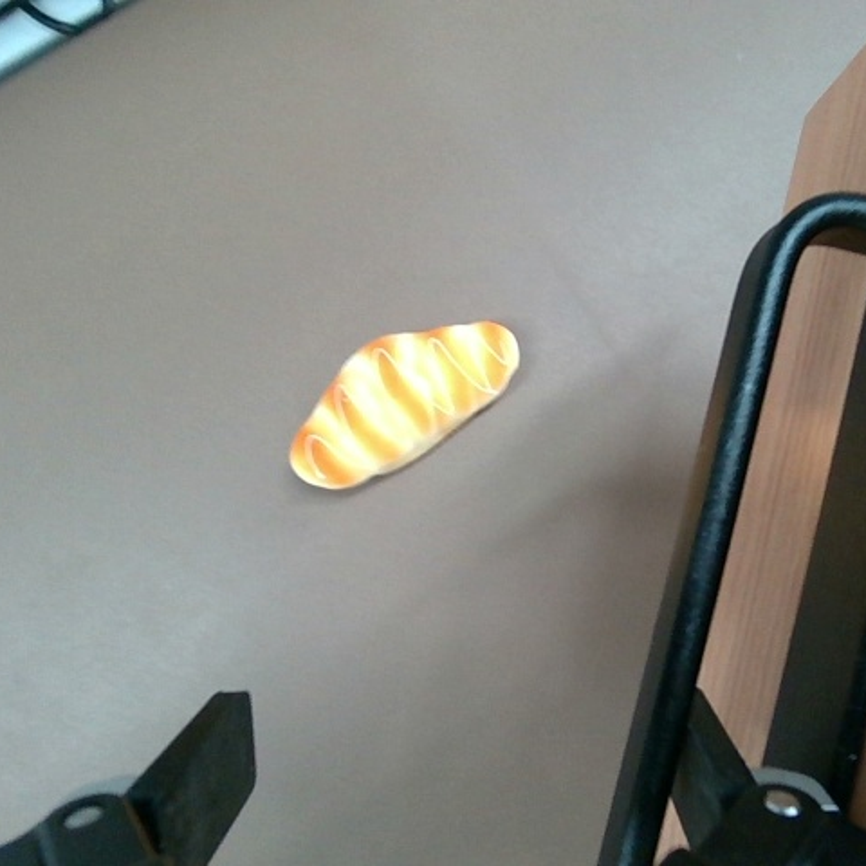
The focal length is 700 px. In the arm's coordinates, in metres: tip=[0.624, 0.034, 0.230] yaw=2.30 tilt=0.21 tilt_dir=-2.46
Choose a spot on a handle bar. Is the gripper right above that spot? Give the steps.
Handle bar: pixel (718, 524)
Going straight down, the gripper lands at: (476, 559)
Offset right in the image ≈ 0.048 m
Offset up in the image ≈ 0.036 m
Image right, in the arm's axes = (cos(yaw), sin(yaw)) = (cos(2.30), sin(2.30)) = (-0.666, 0.746)
Image up, in the arm's axes = (-sin(yaw), cos(yaw)) = (-0.746, -0.666)
Move = offset right * image right + offset up * image up = 0.048 * (-0.666, 0.746) + 0.036 * (-0.746, -0.666) = (-0.059, 0.012) m
New position = tip + move = (0.624, 0.034) + (-0.059, 0.012) = (0.565, 0.046) m
Length of the move = sqrt((-0.059)^2 + 0.012^2) = 0.060 m
Lined up (within 0.02 m)? 0.060 >= 0.02, so no
